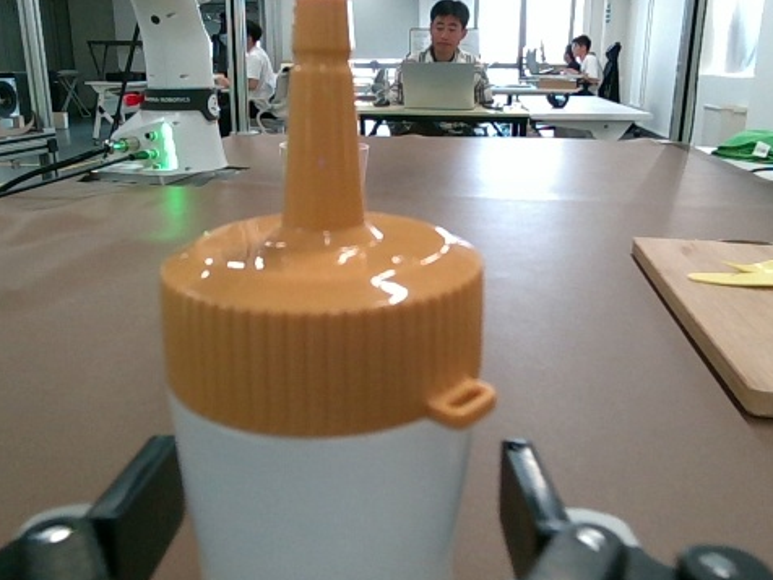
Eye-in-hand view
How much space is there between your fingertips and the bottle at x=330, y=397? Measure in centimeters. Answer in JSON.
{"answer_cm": 9.0}

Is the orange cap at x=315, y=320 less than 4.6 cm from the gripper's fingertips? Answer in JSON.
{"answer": false}

